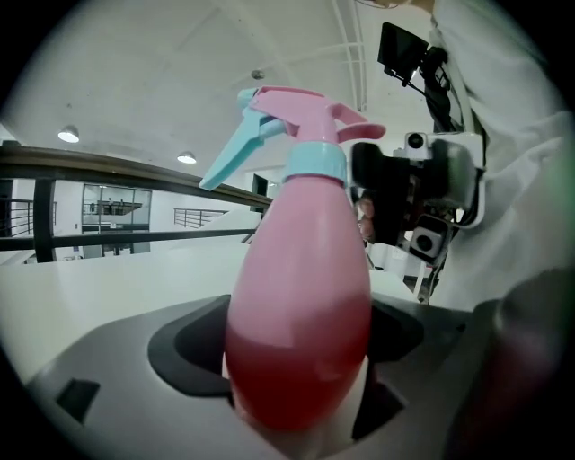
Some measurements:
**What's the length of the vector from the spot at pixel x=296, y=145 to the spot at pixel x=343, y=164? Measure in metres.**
0.027 m

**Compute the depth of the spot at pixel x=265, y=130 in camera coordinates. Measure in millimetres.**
Roughly 95 mm.

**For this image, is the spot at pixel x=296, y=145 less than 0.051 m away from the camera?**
No.

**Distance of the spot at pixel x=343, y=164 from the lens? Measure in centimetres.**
That's 6.4 cm.

